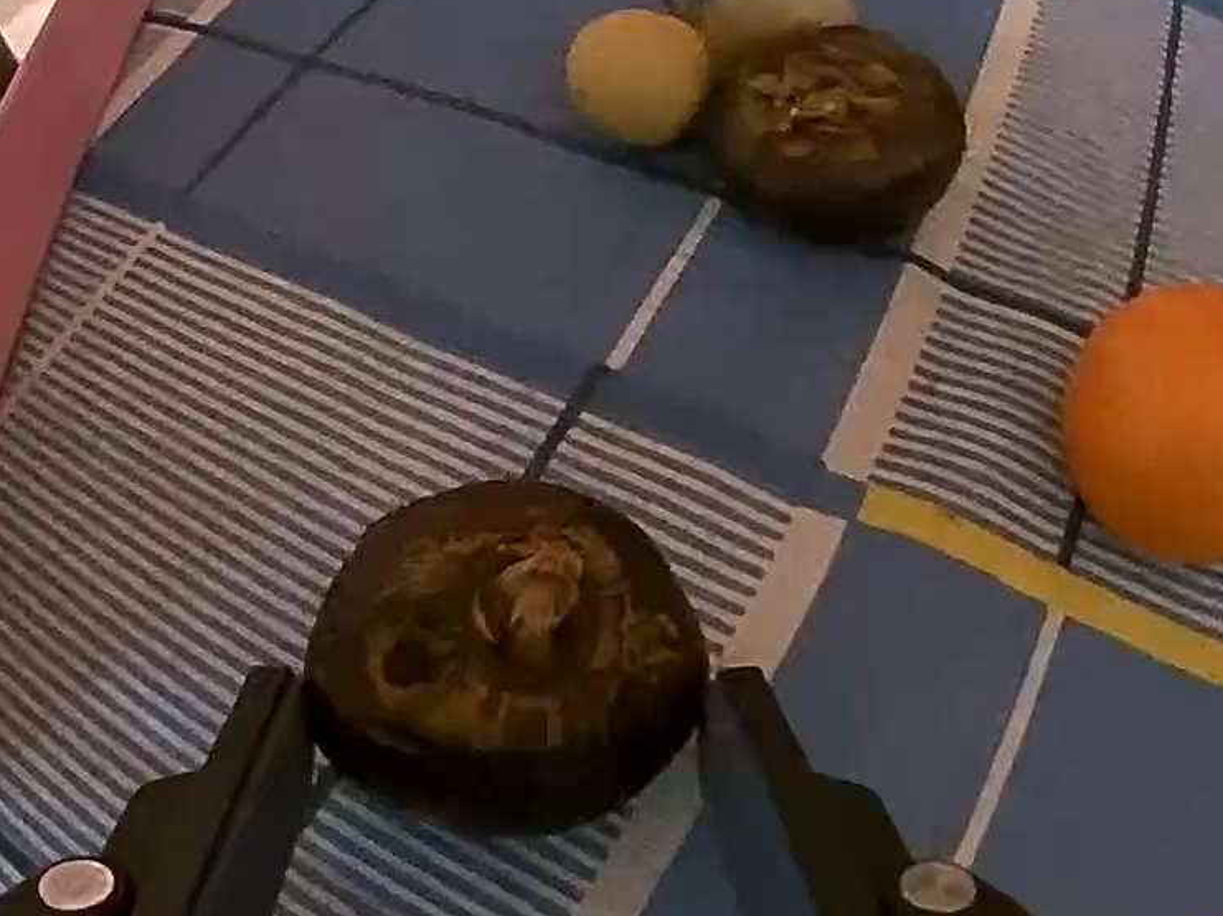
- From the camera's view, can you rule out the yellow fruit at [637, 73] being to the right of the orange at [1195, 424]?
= yes
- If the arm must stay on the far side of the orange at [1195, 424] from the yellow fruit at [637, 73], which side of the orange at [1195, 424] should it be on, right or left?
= right
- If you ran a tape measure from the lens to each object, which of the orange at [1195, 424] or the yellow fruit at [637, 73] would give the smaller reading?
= the orange
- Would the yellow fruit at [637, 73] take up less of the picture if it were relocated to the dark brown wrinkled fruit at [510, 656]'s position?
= no
